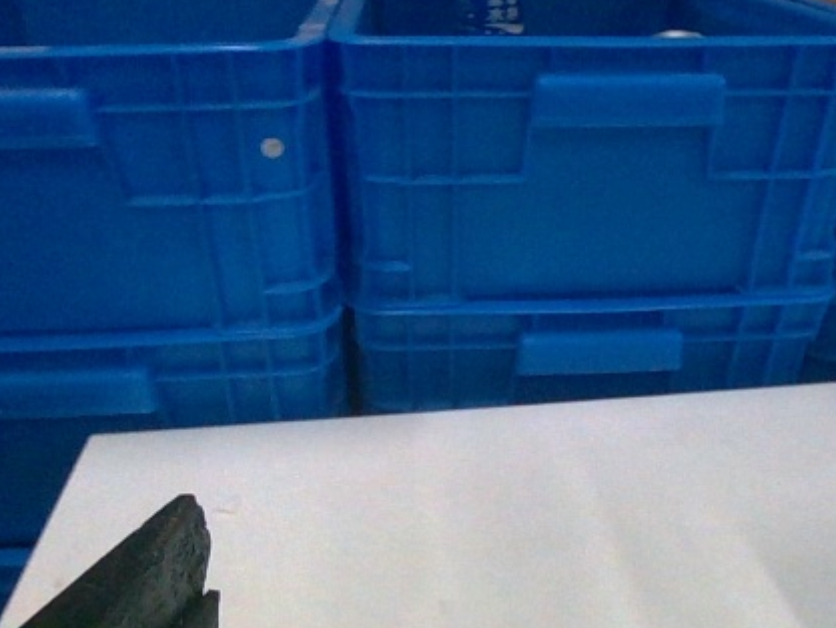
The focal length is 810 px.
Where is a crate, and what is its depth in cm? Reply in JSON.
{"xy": [586, 155], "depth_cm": 45.6}
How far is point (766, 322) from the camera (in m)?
0.522
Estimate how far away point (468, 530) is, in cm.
40.7
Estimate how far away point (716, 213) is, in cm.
48.4
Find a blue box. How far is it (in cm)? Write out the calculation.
Location: (466, 356)
Edge pixels: (358, 361), (809, 340)
Size in the image = √((809 - 358)² + (361 - 340)²) = 451 px
Real size ≈ 29.6 cm
Distance from the camera = focal length × real size / size in the image = 810 × 29.6 / 451 = 53.2 cm
